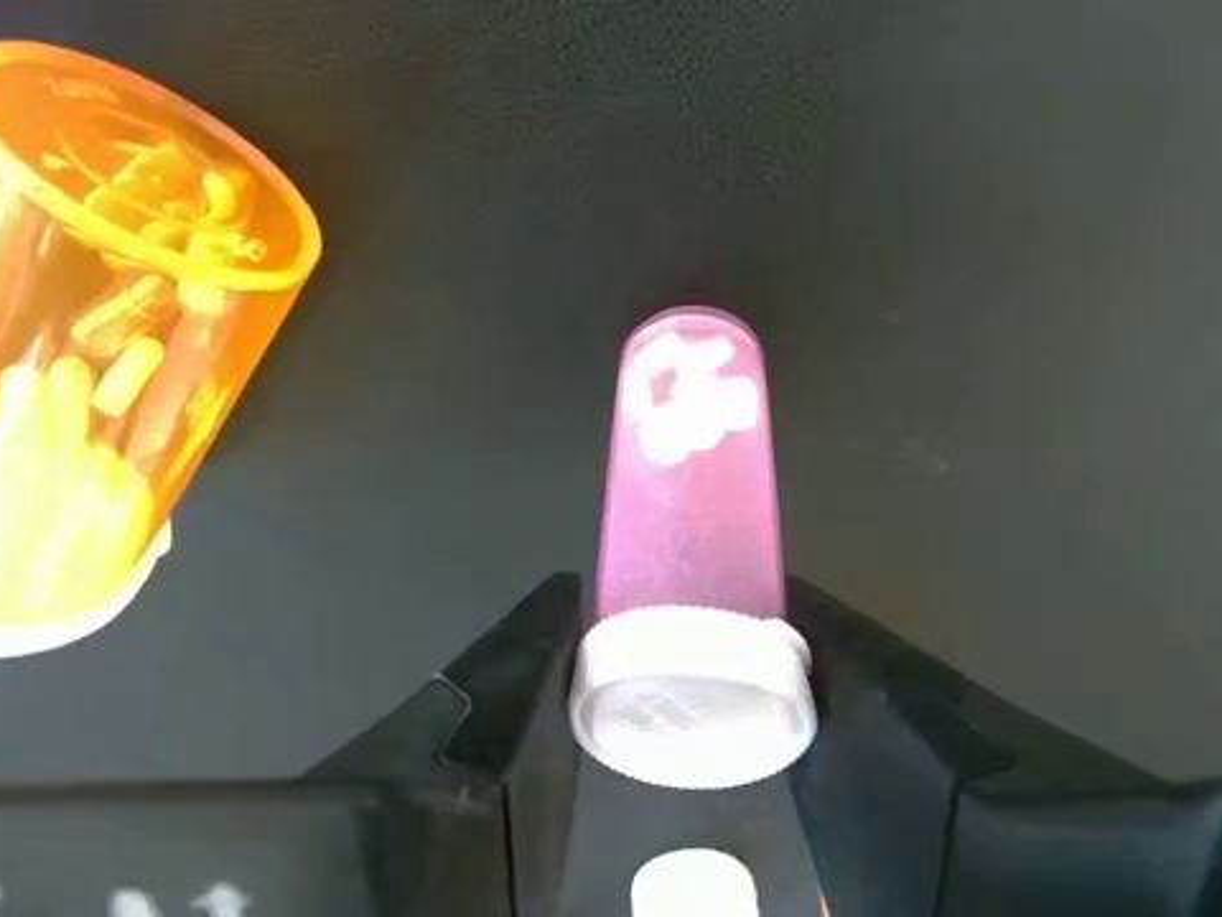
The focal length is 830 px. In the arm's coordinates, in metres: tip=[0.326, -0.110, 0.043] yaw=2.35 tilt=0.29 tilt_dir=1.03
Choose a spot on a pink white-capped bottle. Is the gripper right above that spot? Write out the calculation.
Pink white-capped bottle: at (691, 699)
Going straight down, the gripper lands at: (676, 609)
Offset right in the image ≈ -0.003 m
Offset up in the image ≈ 0.014 m (measured parallel to the ground, though from here the point appears below the landing spot)
Image right, in the arm's axes = (cos(yaw), sin(yaw)) = (cos(2.35), sin(2.35)) = (-0.703, 0.711)
Image up, in the arm's axes = (-sin(yaw), cos(yaw)) = (-0.711, -0.703)
Move = offset right × image right + offset up × image up = -0.003 × (-0.703, 0.711) + 0.014 × (-0.711, -0.703) = (-0.008, -0.012) m
New position = tip + move = (0.326, -0.110) + (-0.008, -0.012) = (0.318, -0.122) m
Length of the move = √((-0.008)² + (-0.012)²) = 0.014 m
Lined up (within 0.02 m)? 0.014 < 0.02, so yes
